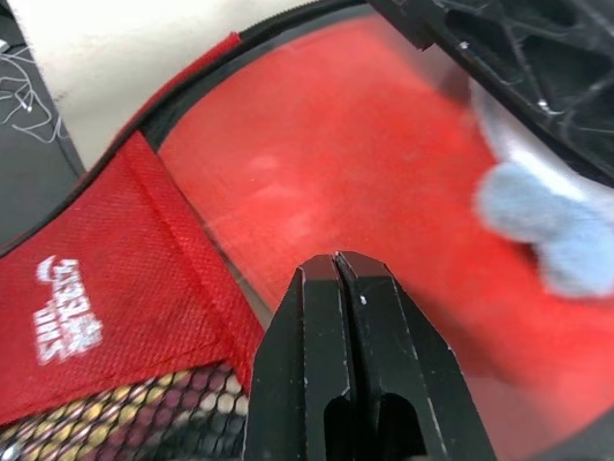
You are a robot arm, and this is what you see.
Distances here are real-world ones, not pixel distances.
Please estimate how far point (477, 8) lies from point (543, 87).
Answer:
It's about 0.8 inches.
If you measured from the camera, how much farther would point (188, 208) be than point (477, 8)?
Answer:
1.3 inches behind.
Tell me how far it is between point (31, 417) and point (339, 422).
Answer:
My estimate is 3.4 inches.
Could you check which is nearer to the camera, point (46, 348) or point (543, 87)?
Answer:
Looks like point (543, 87).
